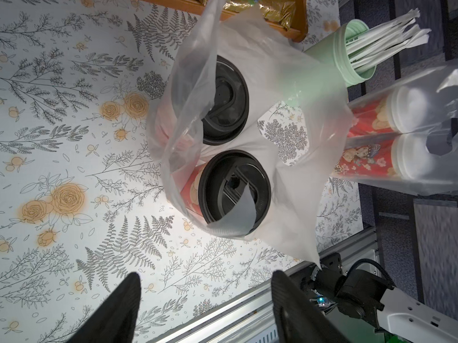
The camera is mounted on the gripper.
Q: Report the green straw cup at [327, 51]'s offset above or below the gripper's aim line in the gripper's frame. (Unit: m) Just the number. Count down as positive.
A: -0.111
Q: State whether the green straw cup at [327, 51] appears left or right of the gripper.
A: right
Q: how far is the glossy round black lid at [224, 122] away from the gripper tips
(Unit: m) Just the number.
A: 0.139
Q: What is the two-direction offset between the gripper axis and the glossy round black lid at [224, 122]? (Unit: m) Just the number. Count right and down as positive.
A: [0.022, -0.041]
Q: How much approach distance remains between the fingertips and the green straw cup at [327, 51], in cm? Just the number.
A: 35.1
